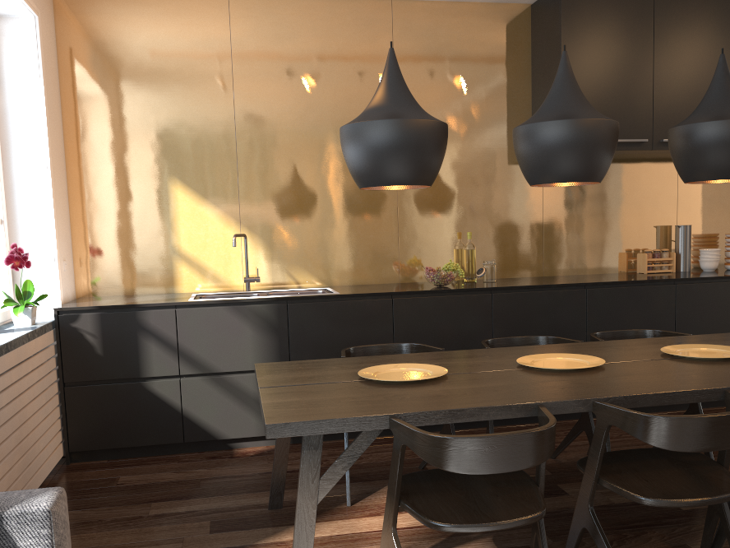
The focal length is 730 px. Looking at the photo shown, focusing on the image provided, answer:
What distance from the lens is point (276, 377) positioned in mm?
2912

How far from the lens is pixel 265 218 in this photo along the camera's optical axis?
16.0ft

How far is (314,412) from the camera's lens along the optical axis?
2306mm

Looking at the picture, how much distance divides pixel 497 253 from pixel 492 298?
0.80 meters

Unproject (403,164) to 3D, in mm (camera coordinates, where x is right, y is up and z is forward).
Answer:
(137, 391, 2625)

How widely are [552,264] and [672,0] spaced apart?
1891 mm

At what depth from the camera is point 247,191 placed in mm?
4861

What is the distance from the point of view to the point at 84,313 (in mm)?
4061

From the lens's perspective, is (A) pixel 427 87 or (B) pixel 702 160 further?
(A) pixel 427 87

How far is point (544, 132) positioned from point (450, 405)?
111 cm

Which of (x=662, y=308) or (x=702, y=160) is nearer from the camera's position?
(x=702, y=160)

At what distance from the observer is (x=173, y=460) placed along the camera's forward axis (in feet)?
13.4

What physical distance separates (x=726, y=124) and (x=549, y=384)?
4.12 feet

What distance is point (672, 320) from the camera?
15.4 ft

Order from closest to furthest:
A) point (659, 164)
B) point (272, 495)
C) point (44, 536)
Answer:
point (44, 536) < point (272, 495) < point (659, 164)

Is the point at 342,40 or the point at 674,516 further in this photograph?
the point at 342,40

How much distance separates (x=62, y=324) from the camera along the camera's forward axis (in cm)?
402

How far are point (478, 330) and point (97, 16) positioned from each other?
3065mm

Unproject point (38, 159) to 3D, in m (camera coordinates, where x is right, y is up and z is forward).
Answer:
(-1.84, 0.64, 4.18)

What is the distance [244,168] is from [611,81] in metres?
2.46

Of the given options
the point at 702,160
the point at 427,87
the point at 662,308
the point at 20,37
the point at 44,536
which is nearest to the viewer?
the point at 44,536

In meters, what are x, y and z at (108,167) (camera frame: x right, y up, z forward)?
(-1.63, 0.67, 4.70)

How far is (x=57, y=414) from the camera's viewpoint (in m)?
4.00
